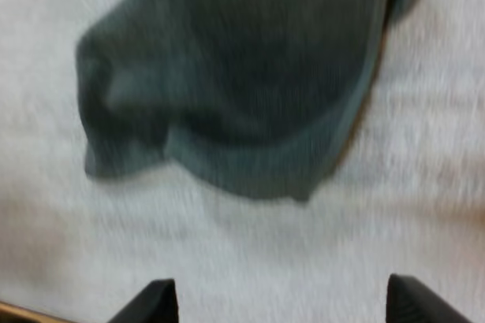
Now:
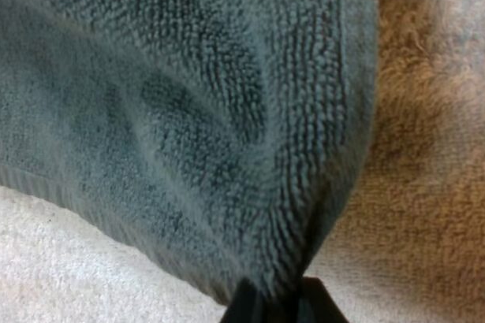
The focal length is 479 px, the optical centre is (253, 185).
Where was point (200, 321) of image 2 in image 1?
[287, 320]
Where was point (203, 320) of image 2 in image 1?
[289, 319]
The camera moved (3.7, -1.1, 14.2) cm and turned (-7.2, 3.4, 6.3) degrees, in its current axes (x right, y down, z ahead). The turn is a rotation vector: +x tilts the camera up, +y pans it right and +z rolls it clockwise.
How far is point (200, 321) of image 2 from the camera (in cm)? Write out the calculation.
Same point in image 1: (287, 320)
Lens distortion: small
Corrected for the turn = (287, 320) rotated by (7.2, -3.4, -6.3) degrees = (269, 254)
Parallax in x = 269 - 200 = 69 px
Pixels from centre = 269 - 253 = 16 px
Depth = (focal length × move right - pixels from centre × move ahead) / parallax = (479 × 3.7 - 16 × 14.2) / 69 = (1772.3 - 227.2) / 69 = 1545.1 / 69 = 22.4 cm
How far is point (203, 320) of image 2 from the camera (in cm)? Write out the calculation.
Same point in image 1: (289, 319)
Lens distortion: small
Corrected for the turn = (289, 319) rotated by (7.2, -3.4, -6.3) degrees = (271, 253)
Parallax in x = 271 - 203 = 68 px
Pixels from centre = 271 - 253 = 18 px
Depth = (focal length × move right - pixels from centre × move ahead) / parallax = (479 × 3.7 - 18 × 14.2) / 68 = (1772.3 - 255.6) / 68 = 1516.7 / 68 = 22.3 cm
